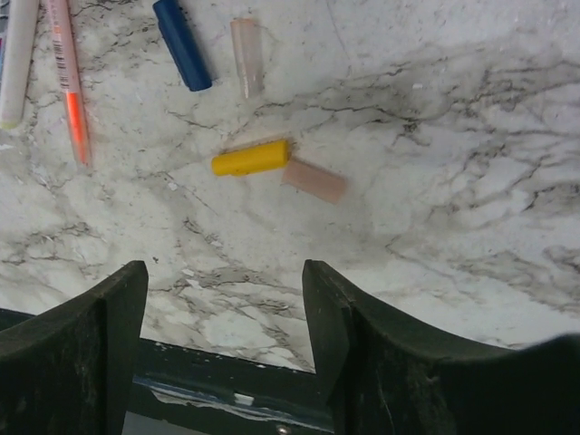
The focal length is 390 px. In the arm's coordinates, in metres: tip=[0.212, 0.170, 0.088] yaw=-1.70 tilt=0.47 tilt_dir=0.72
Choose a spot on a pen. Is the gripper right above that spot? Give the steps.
Pen: at (69, 72)
Where the gripper would land: (281, 181)
Error right in the picture ~ -0.116 m
Error up in the picture ~ 0.050 m
Picture right, in the arm's axes = (cos(yaw), sin(yaw)) = (cos(-1.70), sin(-1.70)) = (-0.129, -0.992)
Picture up, in the arm's axes = (-sin(yaw), cos(yaw)) = (0.992, -0.129)
Move = error right * picture right + error up * picture up = -0.116 * (-0.129, -0.992) + 0.050 * (0.992, -0.129) = (0.065, 0.109) m
Goal = tip + move = (0.212, 0.170) + (0.065, 0.109) = (0.277, 0.279) m
Length of the move = sqrt(0.065**2 + 0.109**2) = 0.127 m
Lined up (within 0.02 m)? 0.127 >= 0.02, so no
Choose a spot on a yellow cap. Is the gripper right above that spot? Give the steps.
Yellow cap: at (264, 158)
Where the gripper would land: (281, 181)
Error right in the picture ~ -0.007 m
Error up in the picture ~ 0.016 m
Picture right, in the arm's axes = (cos(yaw), sin(yaw)) = (cos(-1.70), sin(-1.70)) = (-0.129, -0.992)
Picture up, in the arm's axes = (-sin(yaw), cos(yaw)) = (0.992, -0.129)
Move = error right * picture right + error up * picture up = -0.007 * (-0.129, -0.992) + 0.016 * (0.992, -0.129) = (0.017, 0.005) m
Goal = tip + move = (0.212, 0.170) + (0.017, 0.005) = (0.229, 0.175) m
Length of the move = sqrt(0.017**2 + 0.005**2) = 0.018 m
Lined up (within 0.02 m)? 0.018 < 0.02, so yes
